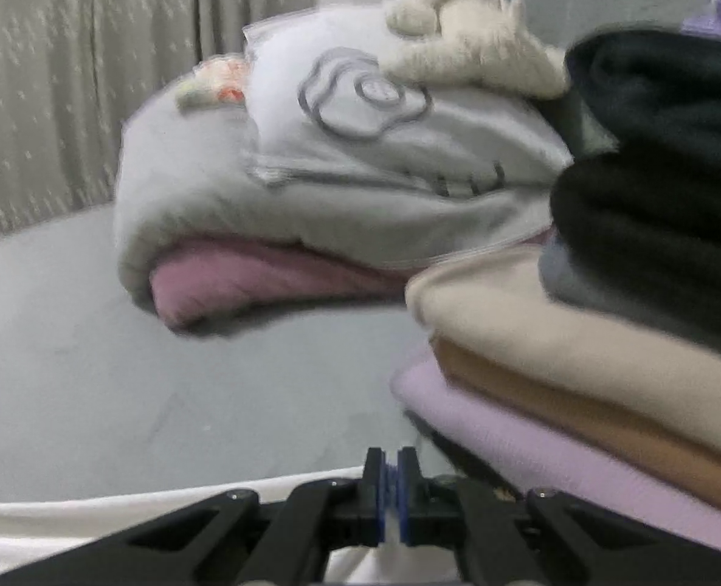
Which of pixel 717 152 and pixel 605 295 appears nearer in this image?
pixel 717 152

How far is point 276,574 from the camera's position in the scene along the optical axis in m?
0.06

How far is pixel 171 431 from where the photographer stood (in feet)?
0.99

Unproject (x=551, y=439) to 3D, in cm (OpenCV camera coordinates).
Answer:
(8.4, 6.3, 17.8)

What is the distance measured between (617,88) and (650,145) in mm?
26

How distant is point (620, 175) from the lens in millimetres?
142

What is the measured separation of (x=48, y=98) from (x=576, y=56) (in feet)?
8.46

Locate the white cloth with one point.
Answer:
(16, 534)

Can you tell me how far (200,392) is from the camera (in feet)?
1.13

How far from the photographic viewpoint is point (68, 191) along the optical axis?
2.02 metres

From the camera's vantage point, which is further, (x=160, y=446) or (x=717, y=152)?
(x=160, y=446)

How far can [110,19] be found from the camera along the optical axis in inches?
68.76

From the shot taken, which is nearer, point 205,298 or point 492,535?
point 492,535

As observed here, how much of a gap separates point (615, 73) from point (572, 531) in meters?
0.16

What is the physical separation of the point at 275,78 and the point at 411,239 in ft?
0.79

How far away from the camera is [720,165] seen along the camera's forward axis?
0.11 meters

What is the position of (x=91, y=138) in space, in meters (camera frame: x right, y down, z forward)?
(-1.387, -0.843, 1.950)

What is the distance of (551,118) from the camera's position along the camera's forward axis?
53.8 centimetres
